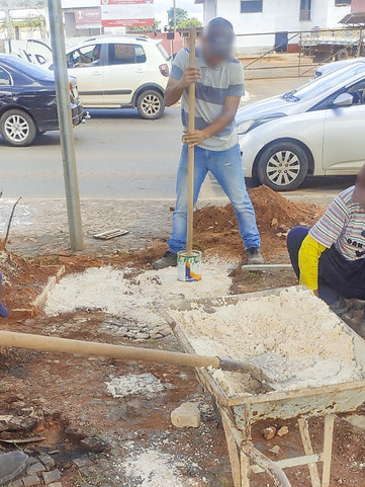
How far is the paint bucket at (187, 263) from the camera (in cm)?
481.6
